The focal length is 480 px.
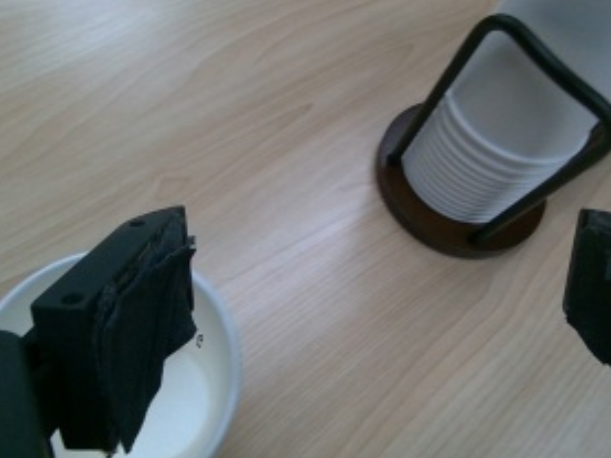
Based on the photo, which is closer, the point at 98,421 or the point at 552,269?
the point at 98,421

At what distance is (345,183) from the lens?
284 mm

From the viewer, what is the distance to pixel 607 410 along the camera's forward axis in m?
0.245

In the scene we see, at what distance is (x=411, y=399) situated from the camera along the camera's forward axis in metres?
0.234

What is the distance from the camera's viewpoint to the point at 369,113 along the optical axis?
30.9 cm

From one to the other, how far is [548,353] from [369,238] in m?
0.116

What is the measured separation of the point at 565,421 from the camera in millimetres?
240

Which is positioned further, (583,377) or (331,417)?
(583,377)

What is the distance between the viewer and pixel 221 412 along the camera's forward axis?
215 mm

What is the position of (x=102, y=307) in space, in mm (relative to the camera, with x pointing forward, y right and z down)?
(69, -28, 11)

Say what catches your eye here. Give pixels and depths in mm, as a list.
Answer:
- cup (199,386): 224 mm

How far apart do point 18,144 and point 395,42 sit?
24.9 cm

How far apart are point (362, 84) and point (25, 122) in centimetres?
20.3

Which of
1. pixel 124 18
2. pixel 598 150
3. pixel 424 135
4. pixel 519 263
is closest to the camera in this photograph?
pixel 598 150

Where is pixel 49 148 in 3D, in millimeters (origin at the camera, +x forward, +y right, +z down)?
(266, -139, -44)

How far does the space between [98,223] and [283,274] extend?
0.099 metres

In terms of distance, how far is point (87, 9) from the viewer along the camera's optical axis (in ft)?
1.024

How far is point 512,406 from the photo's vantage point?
0.786ft
